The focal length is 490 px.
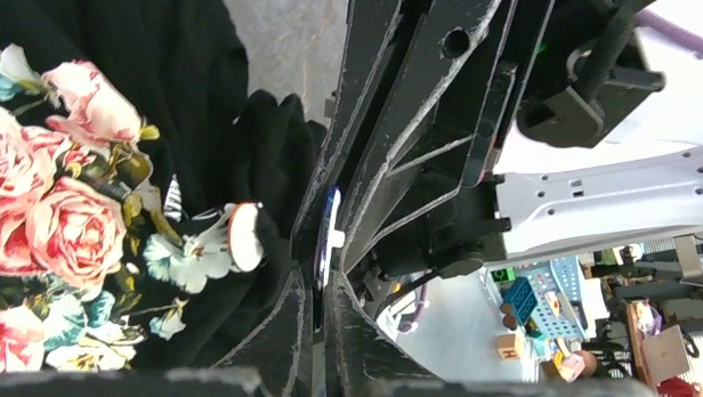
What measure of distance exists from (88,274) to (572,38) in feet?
0.927

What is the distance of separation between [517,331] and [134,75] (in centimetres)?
80.9

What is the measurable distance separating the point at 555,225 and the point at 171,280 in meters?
0.319

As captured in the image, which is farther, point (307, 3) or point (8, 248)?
point (307, 3)

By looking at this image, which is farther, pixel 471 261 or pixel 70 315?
pixel 471 261

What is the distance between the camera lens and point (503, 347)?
808 mm

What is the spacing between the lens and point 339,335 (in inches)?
3.67

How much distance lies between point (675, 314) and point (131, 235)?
4.465 meters

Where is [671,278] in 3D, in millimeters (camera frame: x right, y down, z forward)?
(824, 209, 1295)

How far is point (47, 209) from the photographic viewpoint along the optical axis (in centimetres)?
25.7

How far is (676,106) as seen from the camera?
0.989ft

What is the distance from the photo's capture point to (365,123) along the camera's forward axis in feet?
0.518

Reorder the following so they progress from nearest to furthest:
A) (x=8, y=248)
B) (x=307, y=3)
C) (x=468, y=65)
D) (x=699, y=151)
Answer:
(x=468, y=65) → (x=8, y=248) → (x=699, y=151) → (x=307, y=3)

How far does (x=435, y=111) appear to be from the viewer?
188mm

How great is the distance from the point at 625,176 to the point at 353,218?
357mm

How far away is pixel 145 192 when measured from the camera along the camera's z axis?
0.298m

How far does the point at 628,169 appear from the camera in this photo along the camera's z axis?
1.394 ft

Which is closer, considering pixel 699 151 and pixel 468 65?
pixel 468 65

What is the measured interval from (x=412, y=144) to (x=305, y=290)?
0.073 m

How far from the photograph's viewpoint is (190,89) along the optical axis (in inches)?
14.17

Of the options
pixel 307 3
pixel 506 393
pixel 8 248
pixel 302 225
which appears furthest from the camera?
pixel 307 3

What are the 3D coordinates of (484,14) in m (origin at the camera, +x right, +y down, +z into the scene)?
(0.040, -0.055, 0.152)

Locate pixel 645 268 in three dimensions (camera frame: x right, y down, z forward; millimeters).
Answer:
(759, 183, 1299)
